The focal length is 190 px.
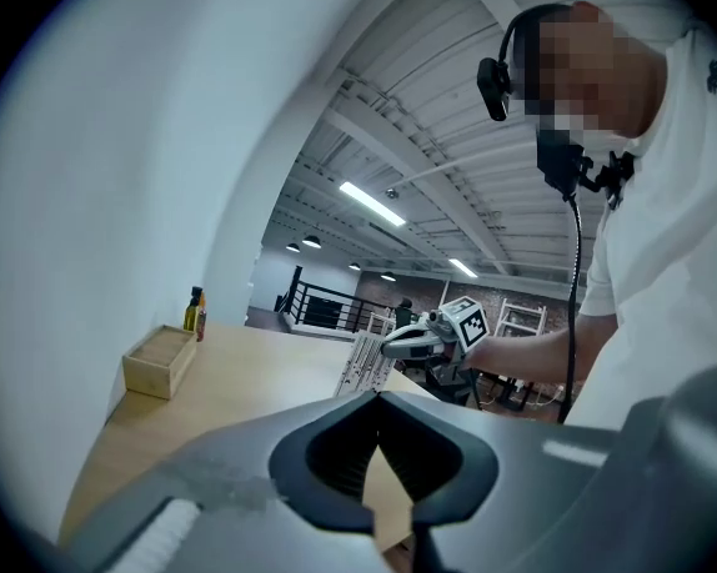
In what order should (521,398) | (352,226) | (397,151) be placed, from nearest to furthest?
(397,151), (521,398), (352,226)

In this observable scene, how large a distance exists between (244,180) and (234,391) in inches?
48.33

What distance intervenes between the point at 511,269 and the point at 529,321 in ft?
4.48

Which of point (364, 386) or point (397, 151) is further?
point (397, 151)

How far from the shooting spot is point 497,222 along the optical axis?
2841 millimetres

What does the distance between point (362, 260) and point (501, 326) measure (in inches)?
152.89

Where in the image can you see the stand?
(364, 365)

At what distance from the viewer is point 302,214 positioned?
15.497 ft

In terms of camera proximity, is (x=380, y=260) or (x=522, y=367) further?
(x=380, y=260)

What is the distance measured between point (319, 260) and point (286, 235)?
44.19 inches

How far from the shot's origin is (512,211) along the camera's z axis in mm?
2387

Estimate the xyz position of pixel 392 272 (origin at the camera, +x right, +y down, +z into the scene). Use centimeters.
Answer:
(93.0, -37.7, 506.1)

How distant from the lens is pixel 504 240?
3.22 metres

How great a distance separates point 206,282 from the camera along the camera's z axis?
102.8cm

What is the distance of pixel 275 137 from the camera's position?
1092 mm

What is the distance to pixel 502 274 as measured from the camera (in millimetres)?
3943

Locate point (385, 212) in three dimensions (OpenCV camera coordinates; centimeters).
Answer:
(41.3, -116.4, 285.2)

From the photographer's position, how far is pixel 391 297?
16.187 ft
